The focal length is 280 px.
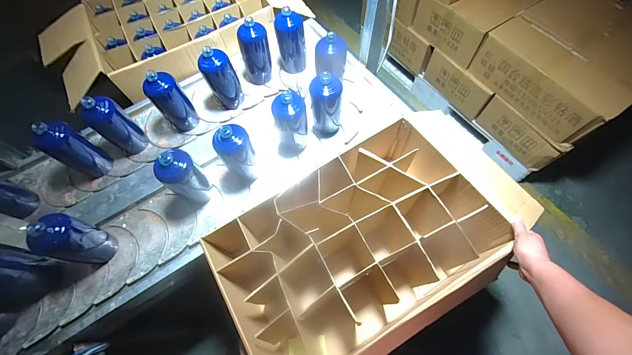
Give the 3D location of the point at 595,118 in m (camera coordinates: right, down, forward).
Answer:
(0.987, -0.207, 1.002)

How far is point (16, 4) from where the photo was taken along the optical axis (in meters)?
1.21

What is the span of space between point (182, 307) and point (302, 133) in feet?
3.23

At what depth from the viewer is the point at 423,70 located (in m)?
1.54

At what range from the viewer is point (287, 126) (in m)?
0.70

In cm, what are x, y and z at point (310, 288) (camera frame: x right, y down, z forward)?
(-1.5, 27.3, 69.9)

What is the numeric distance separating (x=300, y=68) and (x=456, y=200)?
1.995ft

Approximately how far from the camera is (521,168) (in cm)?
138.4

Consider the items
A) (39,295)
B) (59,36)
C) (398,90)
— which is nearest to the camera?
(39,295)

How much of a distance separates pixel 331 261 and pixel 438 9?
1.22 meters

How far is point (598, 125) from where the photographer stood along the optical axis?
3.329ft

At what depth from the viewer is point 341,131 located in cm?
81.4

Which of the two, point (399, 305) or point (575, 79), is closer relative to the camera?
point (399, 305)

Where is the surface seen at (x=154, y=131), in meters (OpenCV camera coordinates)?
(-0.486, -0.138, 0.854)

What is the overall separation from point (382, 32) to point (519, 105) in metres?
0.79

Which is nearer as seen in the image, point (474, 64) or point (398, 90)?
point (474, 64)

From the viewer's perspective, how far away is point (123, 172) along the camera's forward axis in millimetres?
792

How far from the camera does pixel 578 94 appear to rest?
3.507 feet

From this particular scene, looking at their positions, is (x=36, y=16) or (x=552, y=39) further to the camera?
(x=36, y=16)

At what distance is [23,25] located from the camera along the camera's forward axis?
4.220ft

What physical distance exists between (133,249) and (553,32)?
5.297 ft

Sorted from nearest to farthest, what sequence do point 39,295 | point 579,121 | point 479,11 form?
point 39,295 → point 579,121 → point 479,11

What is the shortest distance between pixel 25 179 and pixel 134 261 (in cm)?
42.5
